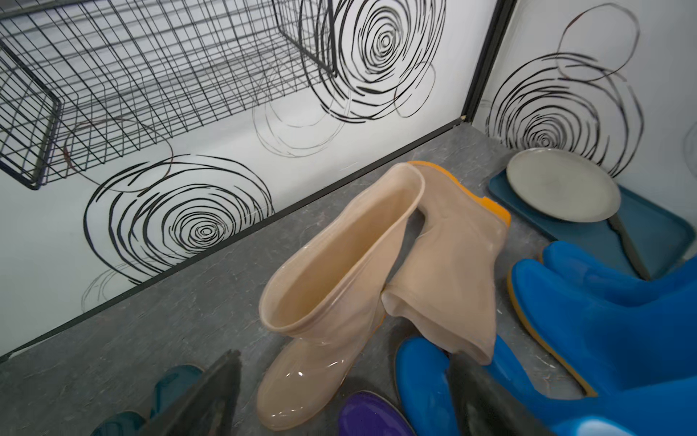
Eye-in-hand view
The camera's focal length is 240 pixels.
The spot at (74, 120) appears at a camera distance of 12.2 inches.
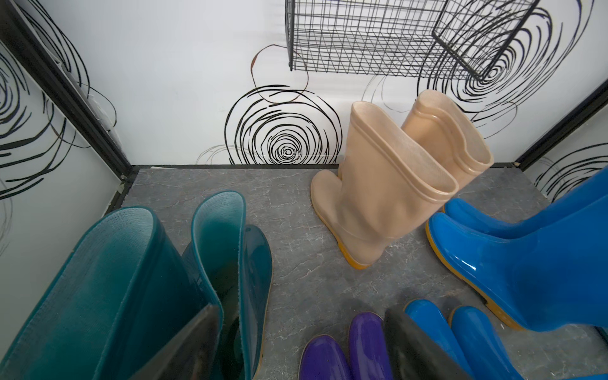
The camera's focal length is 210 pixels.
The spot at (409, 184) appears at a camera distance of 9.4 inches.
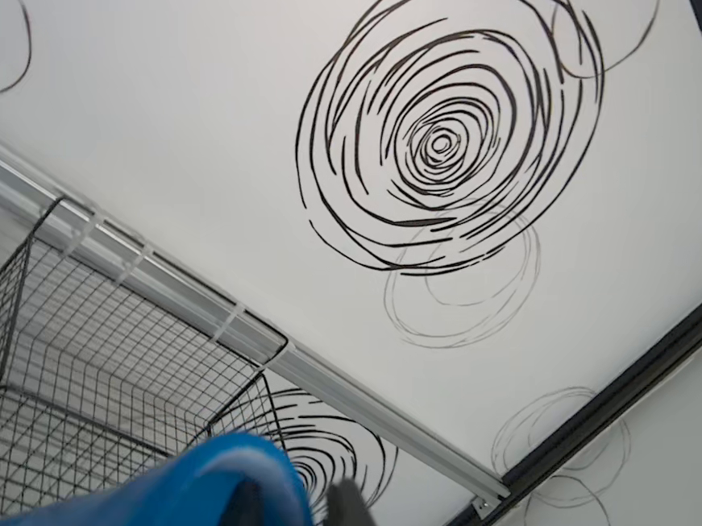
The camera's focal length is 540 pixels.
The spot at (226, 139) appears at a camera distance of 17.9 inches.
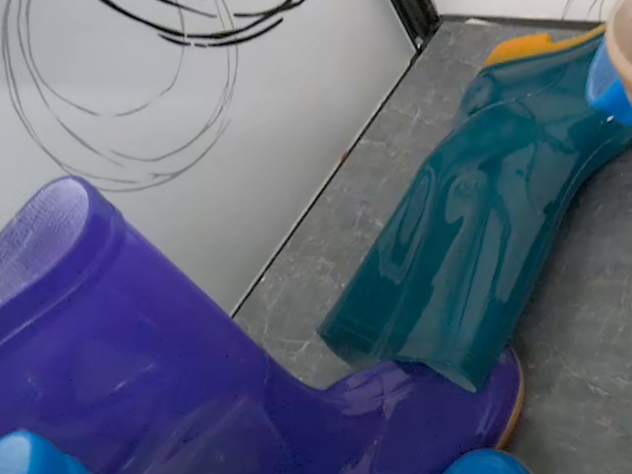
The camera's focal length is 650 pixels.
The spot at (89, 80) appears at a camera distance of 23.2 inches.
